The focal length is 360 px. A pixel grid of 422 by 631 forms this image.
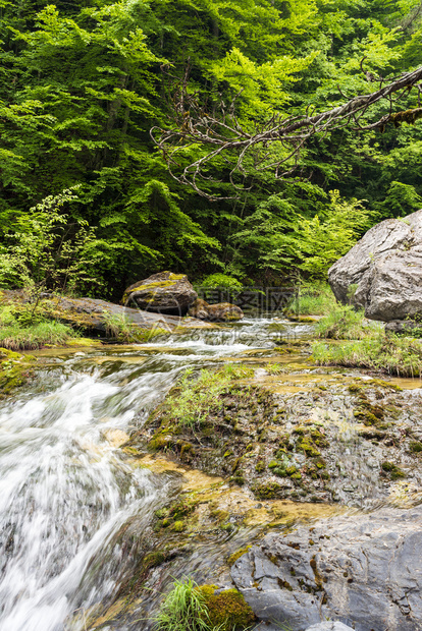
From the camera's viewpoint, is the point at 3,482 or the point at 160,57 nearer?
the point at 3,482

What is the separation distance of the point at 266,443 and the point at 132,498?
1.20 m

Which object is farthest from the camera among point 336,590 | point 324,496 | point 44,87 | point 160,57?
point 160,57

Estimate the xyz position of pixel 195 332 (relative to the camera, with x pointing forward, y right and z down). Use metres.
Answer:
(8.84, -0.39, 0.41)

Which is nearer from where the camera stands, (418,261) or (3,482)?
(3,482)

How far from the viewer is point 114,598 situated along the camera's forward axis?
2.15 metres

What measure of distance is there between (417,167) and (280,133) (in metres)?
17.7

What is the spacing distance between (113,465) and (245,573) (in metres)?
1.86

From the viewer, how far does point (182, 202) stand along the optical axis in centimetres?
1399

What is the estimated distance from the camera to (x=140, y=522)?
2627 millimetres

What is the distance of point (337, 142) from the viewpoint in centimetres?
1722

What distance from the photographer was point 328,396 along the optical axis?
11.3 feet

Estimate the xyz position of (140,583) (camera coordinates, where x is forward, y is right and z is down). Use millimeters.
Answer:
(2121, -418, 1585)

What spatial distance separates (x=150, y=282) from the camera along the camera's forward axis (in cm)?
1081

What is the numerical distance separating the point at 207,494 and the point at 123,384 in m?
2.72

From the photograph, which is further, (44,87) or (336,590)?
(44,87)

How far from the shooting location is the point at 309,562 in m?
1.78

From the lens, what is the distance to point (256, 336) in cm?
822

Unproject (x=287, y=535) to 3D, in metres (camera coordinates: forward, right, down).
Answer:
(1.98, 0.42, 1.22)

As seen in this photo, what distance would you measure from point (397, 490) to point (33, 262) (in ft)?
24.1

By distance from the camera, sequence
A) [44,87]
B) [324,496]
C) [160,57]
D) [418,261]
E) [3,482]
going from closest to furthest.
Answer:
1. [324,496]
2. [3,482]
3. [418,261]
4. [44,87]
5. [160,57]

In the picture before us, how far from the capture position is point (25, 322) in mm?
7367

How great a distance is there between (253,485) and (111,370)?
3.44 meters
